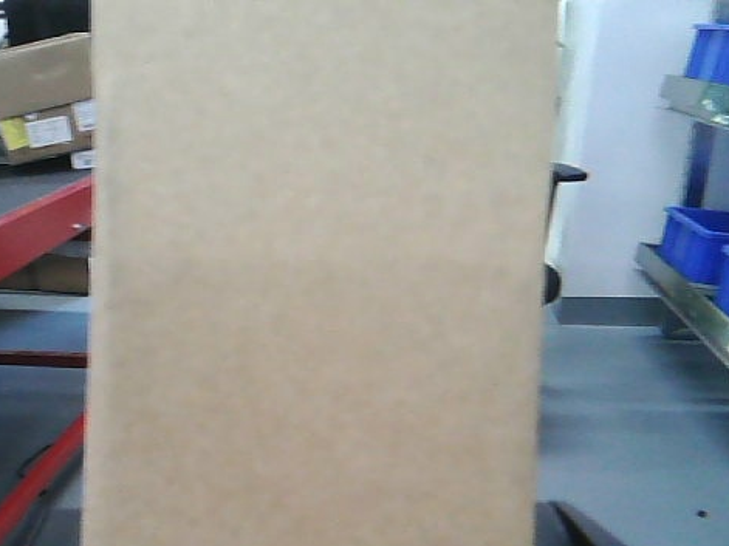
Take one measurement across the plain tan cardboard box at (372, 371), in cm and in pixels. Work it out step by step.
Actual size ~ 4.9 cm
Edge pixels: (91, 366), (539, 375)
Size in pixels = sqrt((539 - 91)**2 + (375 - 366)**2) = 448 px
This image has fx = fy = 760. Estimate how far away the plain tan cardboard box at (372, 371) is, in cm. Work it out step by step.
Depth = focal length * actual size / size in pixels = 760 * 4.9 / 448 = 8.3 cm
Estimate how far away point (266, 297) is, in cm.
8.3
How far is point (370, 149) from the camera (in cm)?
8.2
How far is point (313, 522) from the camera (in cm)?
8.1
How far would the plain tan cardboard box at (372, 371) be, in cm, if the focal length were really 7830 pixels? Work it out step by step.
Depth = focal length * actual size / size in pixels = 7830 * 4.9 / 448 = 85.6 cm
